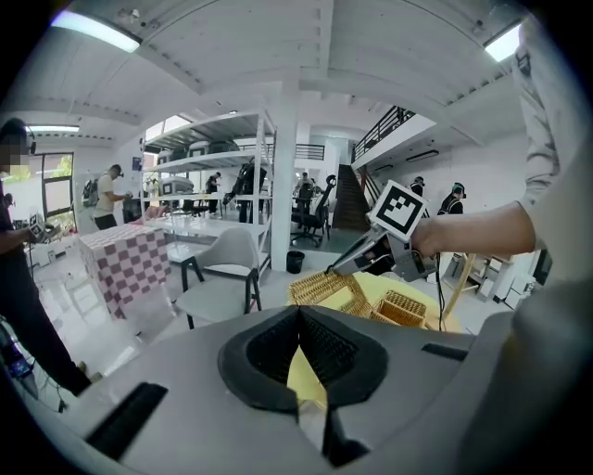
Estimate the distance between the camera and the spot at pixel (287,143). 1.50 metres
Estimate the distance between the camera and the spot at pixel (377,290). 0.52 metres
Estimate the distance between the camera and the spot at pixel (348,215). 3.97 metres
